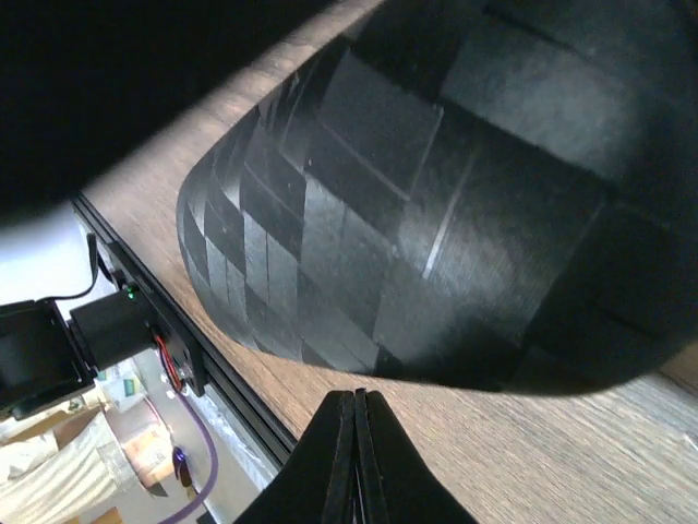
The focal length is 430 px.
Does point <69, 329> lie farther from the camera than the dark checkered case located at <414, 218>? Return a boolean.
True
